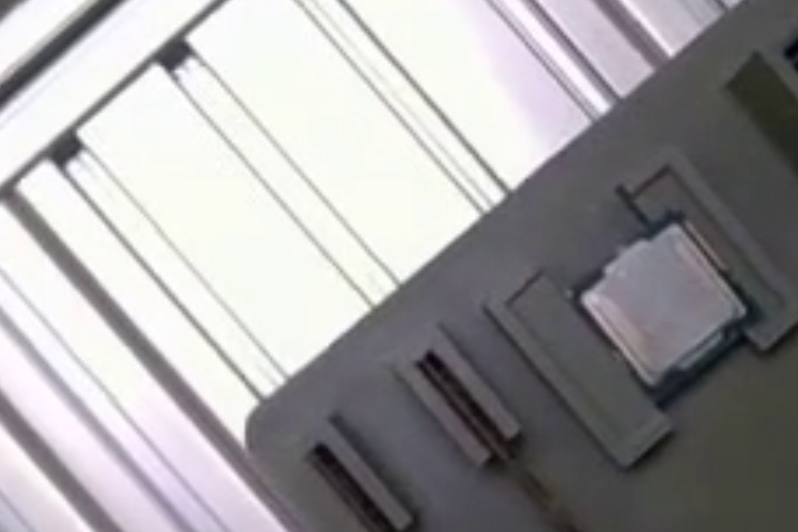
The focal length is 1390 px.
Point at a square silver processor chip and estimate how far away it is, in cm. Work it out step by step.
Location: (666, 306)
Endpoints: (624, 252), (704, 359)
Apparent size = sqrt((704 - 624)**2 + (359 - 252)**2) = 134 px
True size ~ 3.4 cm
Distance from the camera = focal length * true size / apparent size = 1390 * 3.4 / 134 = 35.3 cm
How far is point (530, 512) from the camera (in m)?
0.367
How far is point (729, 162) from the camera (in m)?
0.368
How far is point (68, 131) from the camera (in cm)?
37.5
